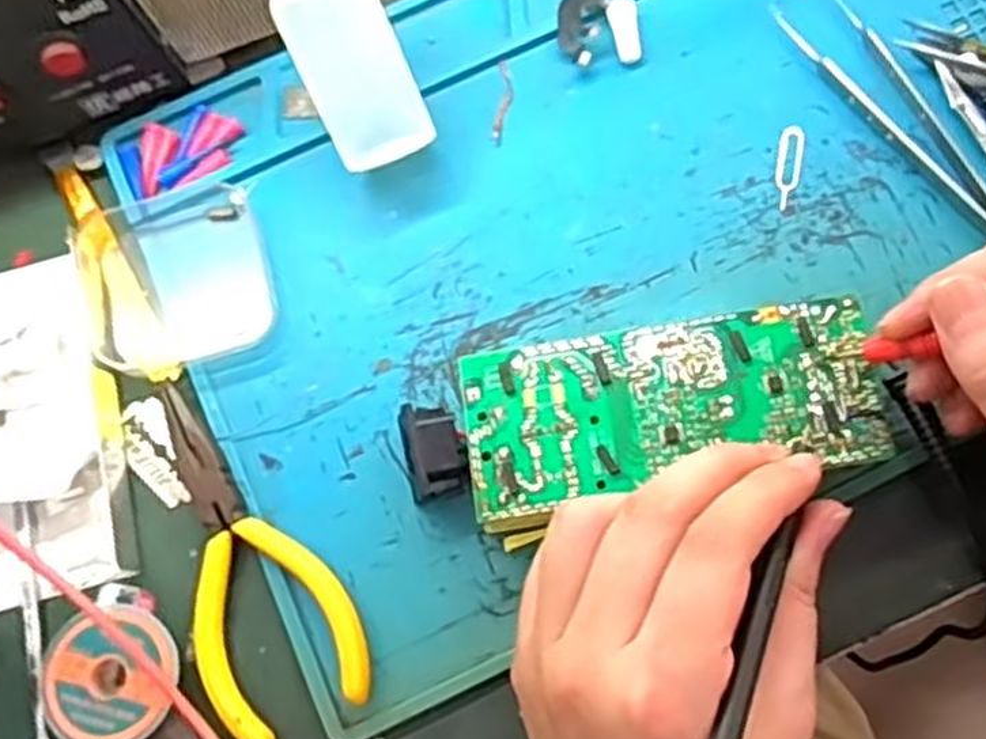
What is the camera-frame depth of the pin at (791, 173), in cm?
35.8
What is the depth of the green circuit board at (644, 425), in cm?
32.5
